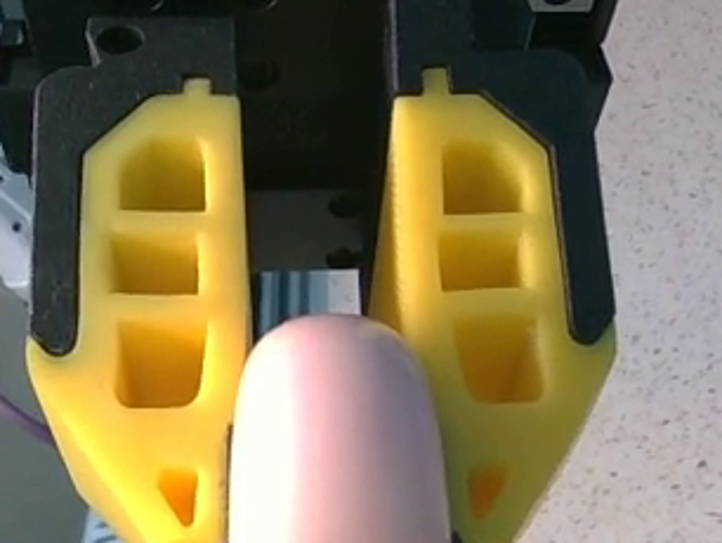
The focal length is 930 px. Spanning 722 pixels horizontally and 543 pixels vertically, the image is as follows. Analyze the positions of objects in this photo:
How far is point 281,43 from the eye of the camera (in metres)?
0.14

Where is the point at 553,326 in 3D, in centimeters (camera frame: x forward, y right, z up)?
(11.1, 2.3, -0.7)

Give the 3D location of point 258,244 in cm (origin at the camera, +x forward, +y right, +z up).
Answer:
(16.4, -1.8, 0.5)

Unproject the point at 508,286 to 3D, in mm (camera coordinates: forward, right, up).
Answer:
(116, 18, -2)

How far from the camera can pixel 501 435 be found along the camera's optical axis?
10.6 cm

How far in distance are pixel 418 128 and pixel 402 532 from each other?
2.19 inches

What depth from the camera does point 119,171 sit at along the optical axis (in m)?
0.11

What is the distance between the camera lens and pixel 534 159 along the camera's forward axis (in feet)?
0.38

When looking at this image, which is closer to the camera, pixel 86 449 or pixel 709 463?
pixel 86 449

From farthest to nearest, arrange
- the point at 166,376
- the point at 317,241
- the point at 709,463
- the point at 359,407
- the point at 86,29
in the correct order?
the point at 709,463 → the point at 317,241 → the point at 86,29 → the point at 166,376 → the point at 359,407

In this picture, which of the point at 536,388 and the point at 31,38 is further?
the point at 31,38

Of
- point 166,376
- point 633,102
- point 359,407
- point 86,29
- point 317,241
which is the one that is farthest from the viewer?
point 633,102

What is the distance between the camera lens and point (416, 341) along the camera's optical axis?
110 millimetres

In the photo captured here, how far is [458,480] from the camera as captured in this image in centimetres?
10.4

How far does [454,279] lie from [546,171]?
0.059 ft

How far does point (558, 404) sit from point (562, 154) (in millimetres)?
32

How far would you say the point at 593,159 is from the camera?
0.386 ft

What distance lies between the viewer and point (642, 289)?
0.51m

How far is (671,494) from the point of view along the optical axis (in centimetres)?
42.8

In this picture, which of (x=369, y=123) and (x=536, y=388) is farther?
(x=369, y=123)

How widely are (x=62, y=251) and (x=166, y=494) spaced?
31 mm

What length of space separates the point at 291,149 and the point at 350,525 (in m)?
0.08
